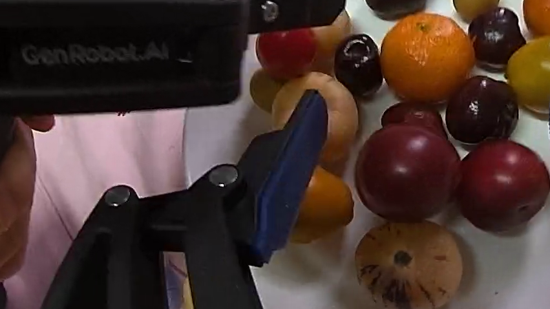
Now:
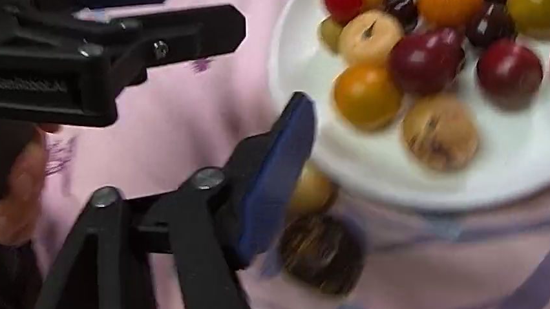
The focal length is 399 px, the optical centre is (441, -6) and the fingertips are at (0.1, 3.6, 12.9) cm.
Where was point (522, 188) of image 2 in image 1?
out of view
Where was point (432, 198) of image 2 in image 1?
out of view
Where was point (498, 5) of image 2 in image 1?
[495, 68]
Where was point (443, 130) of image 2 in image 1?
[416, 270]
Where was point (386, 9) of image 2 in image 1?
[338, 64]
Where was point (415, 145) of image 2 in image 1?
[377, 286]
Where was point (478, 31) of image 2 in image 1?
[467, 114]
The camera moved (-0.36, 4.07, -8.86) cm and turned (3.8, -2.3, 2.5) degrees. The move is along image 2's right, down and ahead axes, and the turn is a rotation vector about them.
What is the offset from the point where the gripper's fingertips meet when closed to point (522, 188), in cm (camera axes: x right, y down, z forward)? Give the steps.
Match in image 1: out of view, so can't triangulate
Depth by eye ≈ 17.5 cm
Right of the camera ≈ 4.0 cm
Down from the camera ≈ 9.5 cm
Offset = (right, down, depth) − fingertips = (4.0, 9.5, 17.5) − (0.1, 3.6, 12.9) = (3.9, 5.9, 4.6) cm
Would closing now pinch that exact spot? no
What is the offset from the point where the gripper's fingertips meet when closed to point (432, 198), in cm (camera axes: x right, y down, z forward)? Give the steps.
Match in image 1: out of view, so can't triangulate
Depth by eye ≈ 17.7 cm
Right of the camera ≈ -0.4 cm
Down from the camera ≈ 10.0 cm
Offset = (right, down, depth) − fingertips = (-0.4, 10.0, 17.7) − (0.1, 3.6, 12.9) = (-0.5, 6.4, 4.8) cm
Would closing now pinch that exact spot? no
